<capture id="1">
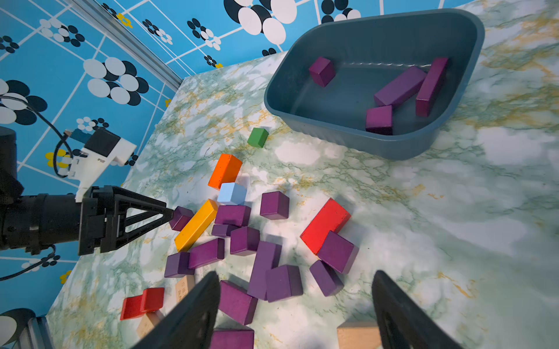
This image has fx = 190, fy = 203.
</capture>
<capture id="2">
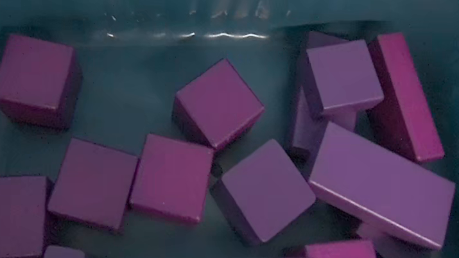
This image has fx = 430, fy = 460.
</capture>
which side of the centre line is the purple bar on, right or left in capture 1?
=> Right.
